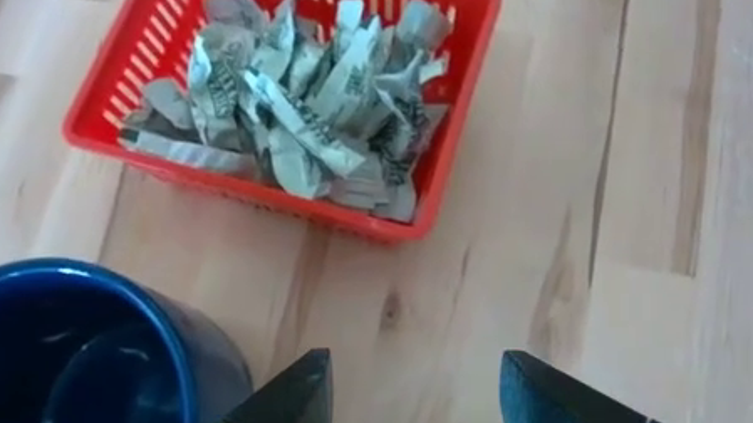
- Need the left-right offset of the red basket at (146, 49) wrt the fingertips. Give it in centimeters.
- 11.0 cm to the left
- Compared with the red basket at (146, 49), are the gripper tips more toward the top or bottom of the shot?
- bottom
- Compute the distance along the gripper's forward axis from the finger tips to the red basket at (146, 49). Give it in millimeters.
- around 164 mm
